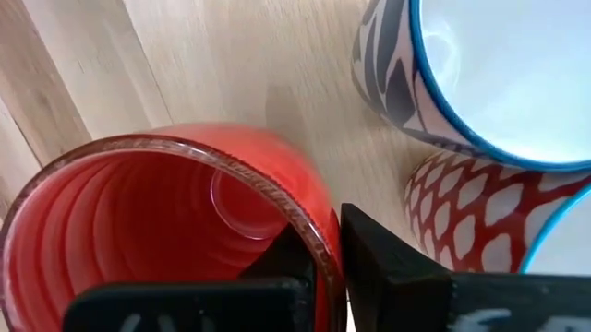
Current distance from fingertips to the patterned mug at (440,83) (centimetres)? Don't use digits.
six centimetres

